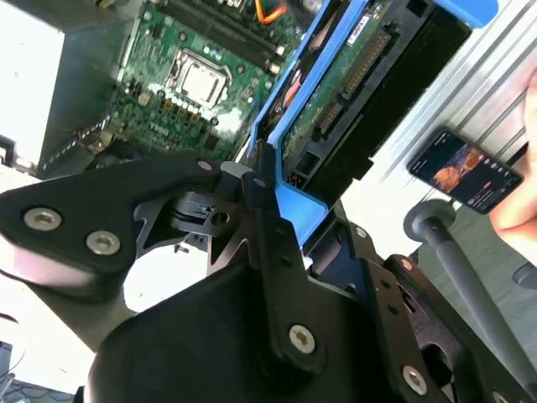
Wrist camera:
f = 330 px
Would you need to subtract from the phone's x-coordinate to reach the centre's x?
yes
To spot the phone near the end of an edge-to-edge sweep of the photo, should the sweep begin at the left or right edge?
left
